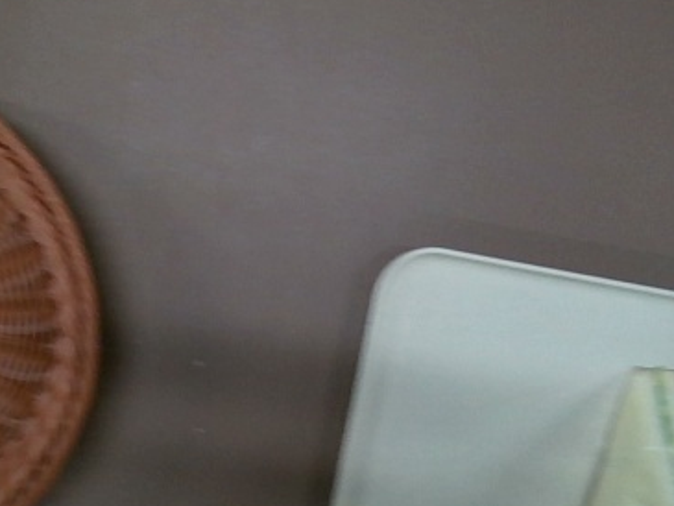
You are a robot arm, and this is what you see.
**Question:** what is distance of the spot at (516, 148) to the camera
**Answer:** 0.445 m

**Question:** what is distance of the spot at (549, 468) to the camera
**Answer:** 0.449 m

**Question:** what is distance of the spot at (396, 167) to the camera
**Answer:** 0.441 m

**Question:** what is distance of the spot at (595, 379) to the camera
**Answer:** 0.449 m

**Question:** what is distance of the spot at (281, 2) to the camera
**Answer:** 0.435 m

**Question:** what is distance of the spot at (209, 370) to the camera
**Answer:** 0.437 m

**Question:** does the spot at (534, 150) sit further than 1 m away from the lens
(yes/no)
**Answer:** no

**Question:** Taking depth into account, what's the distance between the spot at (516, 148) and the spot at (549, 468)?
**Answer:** 0.197 m

